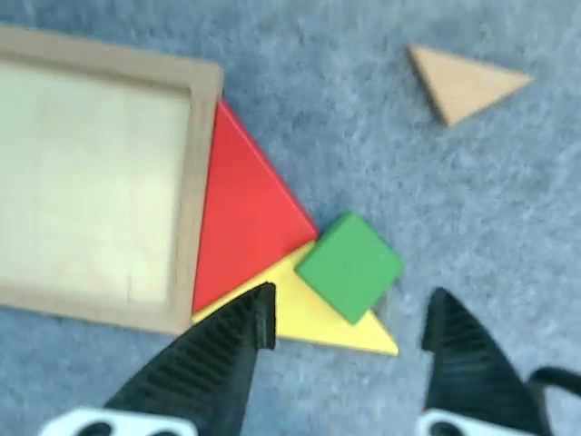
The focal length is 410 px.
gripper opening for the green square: 3 cm
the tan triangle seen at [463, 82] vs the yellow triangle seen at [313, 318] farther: the yellow triangle
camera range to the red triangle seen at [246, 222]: 17 cm
